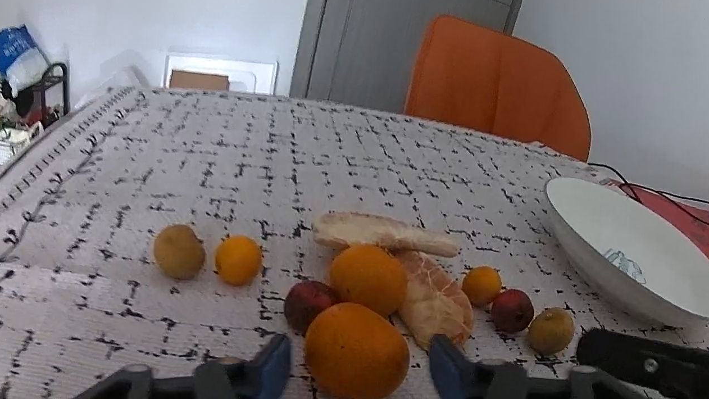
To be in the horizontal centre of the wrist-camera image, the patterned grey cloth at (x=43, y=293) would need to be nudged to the right.
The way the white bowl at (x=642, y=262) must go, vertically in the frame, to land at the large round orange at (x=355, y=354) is down.
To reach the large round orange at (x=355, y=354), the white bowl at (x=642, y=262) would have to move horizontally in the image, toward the left.
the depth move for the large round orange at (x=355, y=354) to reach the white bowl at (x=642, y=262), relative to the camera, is farther
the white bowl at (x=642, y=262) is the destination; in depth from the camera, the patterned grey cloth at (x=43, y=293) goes farther
